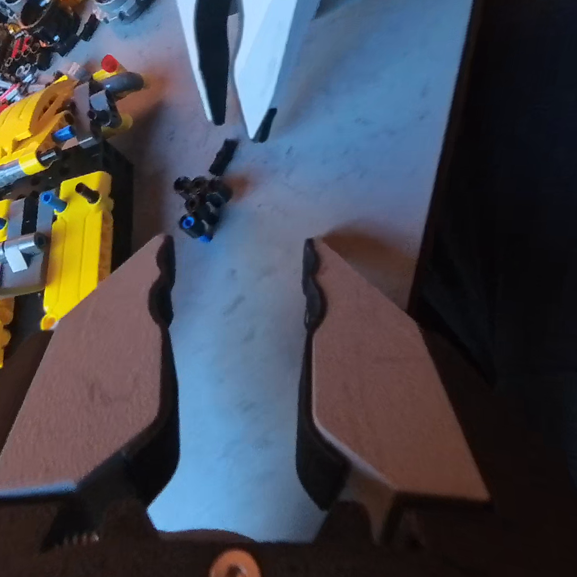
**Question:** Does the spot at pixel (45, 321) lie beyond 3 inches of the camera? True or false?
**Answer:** true

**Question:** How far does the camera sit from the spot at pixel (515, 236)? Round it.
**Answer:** roughly 24 centimetres

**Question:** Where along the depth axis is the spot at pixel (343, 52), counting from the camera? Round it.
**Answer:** roughly 17 centimetres

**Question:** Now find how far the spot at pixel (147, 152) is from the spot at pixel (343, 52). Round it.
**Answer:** roughly 10 centimetres

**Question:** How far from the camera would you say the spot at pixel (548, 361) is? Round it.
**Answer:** roughly 21 centimetres

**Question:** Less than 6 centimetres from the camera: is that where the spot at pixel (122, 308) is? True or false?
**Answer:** false

